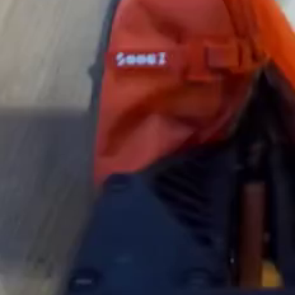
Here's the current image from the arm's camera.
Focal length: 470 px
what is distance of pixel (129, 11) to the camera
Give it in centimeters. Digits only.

21.0

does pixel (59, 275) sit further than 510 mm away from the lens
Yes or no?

no

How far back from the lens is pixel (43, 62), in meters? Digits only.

0.231

